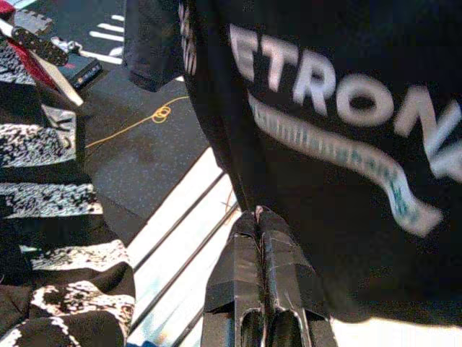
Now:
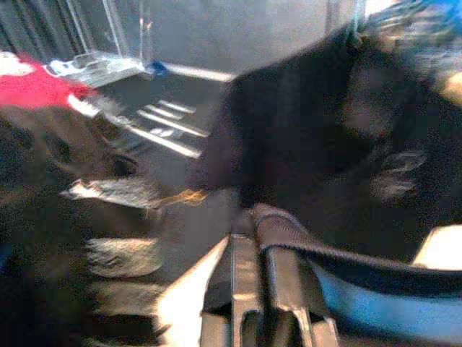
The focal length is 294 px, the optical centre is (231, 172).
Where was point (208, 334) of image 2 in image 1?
on the gripper
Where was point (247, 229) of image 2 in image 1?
on the gripper
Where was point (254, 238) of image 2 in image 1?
on the gripper
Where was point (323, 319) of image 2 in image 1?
on the gripper
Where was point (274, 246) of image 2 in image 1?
on the gripper
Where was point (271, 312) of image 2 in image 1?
on the gripper
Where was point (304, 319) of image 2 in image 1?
on the gripper
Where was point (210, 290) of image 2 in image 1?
on the gripper
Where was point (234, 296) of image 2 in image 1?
on the gripper
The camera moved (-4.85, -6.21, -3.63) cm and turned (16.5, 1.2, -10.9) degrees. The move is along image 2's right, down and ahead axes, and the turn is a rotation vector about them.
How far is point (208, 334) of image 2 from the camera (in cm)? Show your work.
Same point in image 1: it moves with the camera, so can't triangulate
Depth by eye: about 5.9 cm
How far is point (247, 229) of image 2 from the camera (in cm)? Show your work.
Same point in image 1: it moves with the camera, so can't triangulate
Depth by eye: about 8.7 cm
